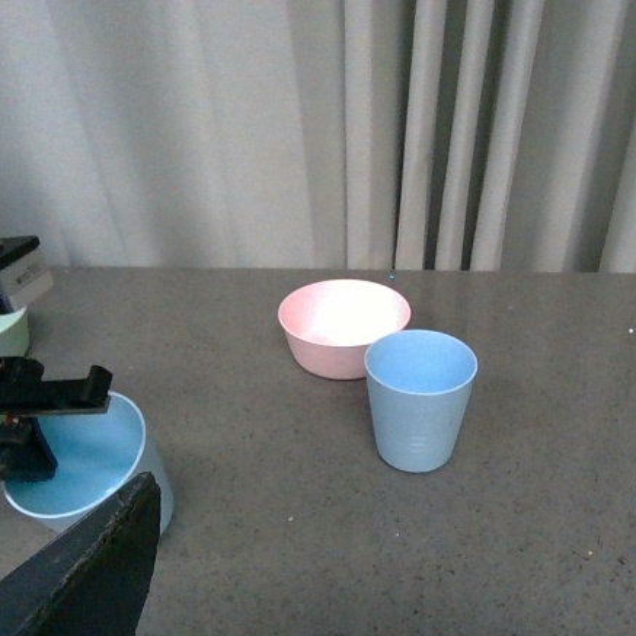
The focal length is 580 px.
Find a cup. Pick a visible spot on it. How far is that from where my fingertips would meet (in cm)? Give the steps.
Where the fingertips would meet: at (395, 486), depth ≈ 10.0 cm
Cup: at (418, 370), depth ≈ 43.6 cm
Forward = object depth - fingertip depth = 43.6 - 10.0 = 33.6 cm
Right of the fingertips ≈ 4.4 cm
Down from the fingertips ≈ -1.2 cm
Total distance = √(forward² + right² + down²) = √(33.6² + 4.4² + (-1.2)²) = 33.9 cm
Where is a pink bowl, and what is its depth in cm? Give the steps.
Pixel: (331, 319)
Edges: (284, 329), (400, 329)
Size in the image = 400 - 284 = 116 px
True size ≈ 10.7 cm
Depth = focal length × true size / size in the image = 580 × 10.7 / 116 = 53.5 cm
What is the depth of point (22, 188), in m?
0.676
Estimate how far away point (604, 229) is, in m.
0.696
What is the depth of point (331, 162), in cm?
62.8
